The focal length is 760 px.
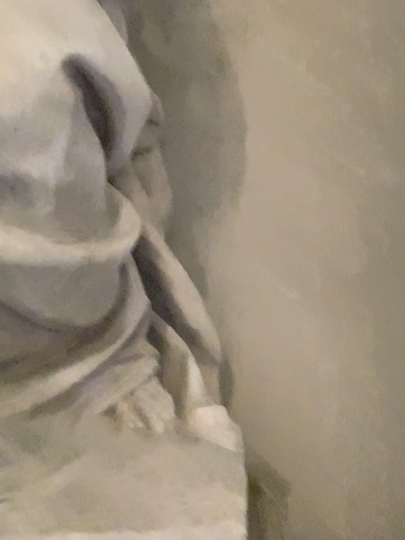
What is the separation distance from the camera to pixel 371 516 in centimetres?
220

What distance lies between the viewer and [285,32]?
236cm

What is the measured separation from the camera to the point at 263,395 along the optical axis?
237 centimetres

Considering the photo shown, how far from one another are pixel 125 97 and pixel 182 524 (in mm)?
871

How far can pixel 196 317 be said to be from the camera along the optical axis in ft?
7.07

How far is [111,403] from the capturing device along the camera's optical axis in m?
1.86

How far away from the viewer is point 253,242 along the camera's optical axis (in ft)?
7.85

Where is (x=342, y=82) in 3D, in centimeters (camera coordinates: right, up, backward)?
(42, 56, -226)

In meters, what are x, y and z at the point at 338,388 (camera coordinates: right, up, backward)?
(0.40, -0.34, -2.26)

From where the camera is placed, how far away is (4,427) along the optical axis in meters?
1.66

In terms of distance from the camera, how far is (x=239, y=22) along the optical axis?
2.43 m

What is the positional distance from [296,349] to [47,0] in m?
1.30

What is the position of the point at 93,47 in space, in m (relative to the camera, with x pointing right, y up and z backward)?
(-0.22, 0.44, -1.49)

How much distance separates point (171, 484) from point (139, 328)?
459mm

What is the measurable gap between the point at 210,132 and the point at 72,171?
3.35 ft

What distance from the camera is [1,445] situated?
158 centimetres
